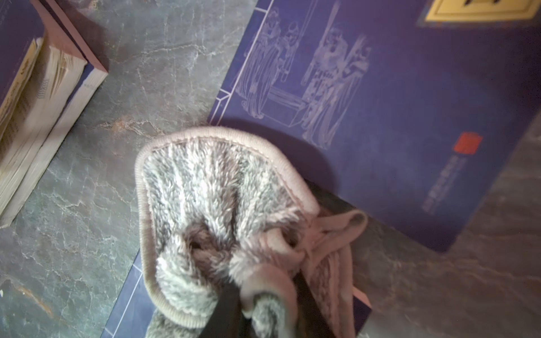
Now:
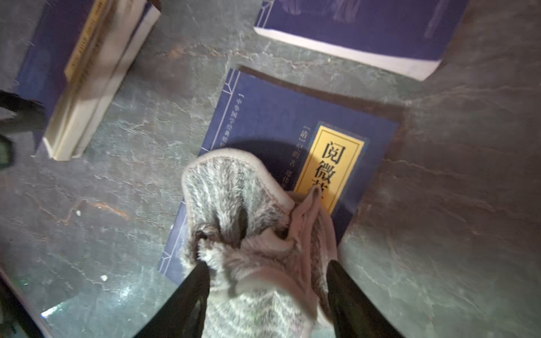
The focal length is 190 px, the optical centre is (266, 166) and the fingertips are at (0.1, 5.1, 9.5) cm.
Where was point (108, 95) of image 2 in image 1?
[42, 160]
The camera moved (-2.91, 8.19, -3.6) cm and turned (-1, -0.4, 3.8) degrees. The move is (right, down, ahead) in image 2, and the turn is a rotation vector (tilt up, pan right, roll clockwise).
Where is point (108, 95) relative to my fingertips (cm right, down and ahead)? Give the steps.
In image 1: (42, 160)
Lens distortion: small
Corrected for the turn = (42, 160) rotated by (1, 0.4, -3.8) degrees = (45, 171)
Parallax in y = 171 - 95 = 76 px
Pixels from centre = 171 - 166 = 5 px
Depth = (focal length × move down - pixels from centre × move ahead) / parallax = (190 × 8.19 - 5 × (-3.6)) / 76 = (1556.1 - (-18)) / 76 = 1574.1 / 76 = 20.7 cm
Right of the camera ≈ -17.3 cm
Down from the camera ≈ -7.3 cm
Offset = (right, down, depth) - fingertips = (-17.3, -7.3, 20.7) - (0.1, 5.1, 9.5) = (-17.4, -12.4, 11.2) cm
Is that point where the fingertips would close? no
